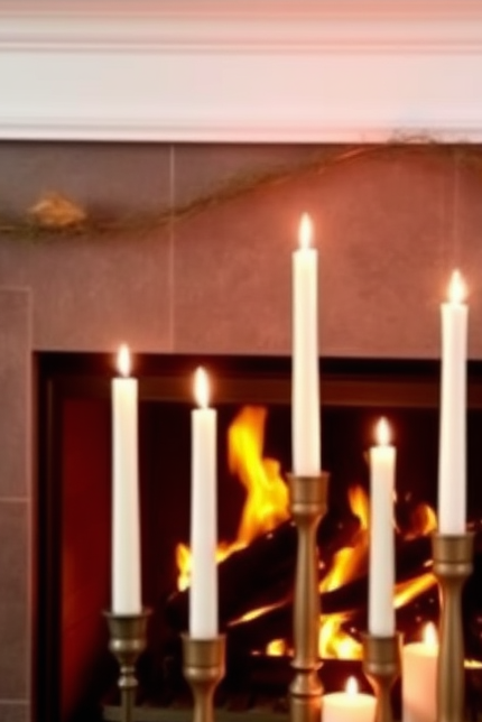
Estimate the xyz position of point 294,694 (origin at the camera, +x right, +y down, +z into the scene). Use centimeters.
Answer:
(5, 30, 159)

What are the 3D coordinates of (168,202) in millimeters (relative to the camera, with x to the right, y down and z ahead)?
(-86, -189, 2086)

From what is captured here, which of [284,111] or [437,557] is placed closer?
[437,557]

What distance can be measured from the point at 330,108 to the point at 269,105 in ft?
0.23

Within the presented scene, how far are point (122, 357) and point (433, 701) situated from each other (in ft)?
1.50

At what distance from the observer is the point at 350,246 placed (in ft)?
6.77

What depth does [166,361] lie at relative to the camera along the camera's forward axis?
217 cm

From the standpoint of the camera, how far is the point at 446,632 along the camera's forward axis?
1543mm

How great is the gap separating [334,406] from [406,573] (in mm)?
260

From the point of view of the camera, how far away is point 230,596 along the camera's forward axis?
2323mm

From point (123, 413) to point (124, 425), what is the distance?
0.04 feet

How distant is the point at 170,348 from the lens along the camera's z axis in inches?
83.2

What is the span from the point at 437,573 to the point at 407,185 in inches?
25.9

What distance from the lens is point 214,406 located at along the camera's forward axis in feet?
7.20

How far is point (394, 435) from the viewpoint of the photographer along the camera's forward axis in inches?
88.2

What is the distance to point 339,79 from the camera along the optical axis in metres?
2.00

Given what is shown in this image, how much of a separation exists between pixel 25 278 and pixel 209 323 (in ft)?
0.76

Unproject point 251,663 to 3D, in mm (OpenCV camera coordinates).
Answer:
(14, 399, 2319)

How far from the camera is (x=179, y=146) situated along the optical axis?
2070 millimetres

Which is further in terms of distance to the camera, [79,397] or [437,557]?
[79,397]
